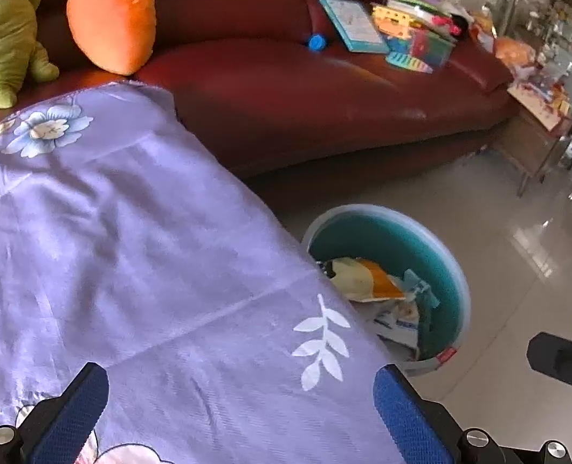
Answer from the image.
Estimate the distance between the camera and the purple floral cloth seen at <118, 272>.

~0.236 m.

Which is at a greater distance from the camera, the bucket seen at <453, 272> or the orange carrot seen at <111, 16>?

The orange carrot.

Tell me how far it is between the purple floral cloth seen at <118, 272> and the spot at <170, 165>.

~0.141 m.

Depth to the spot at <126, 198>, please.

~0.287 m.

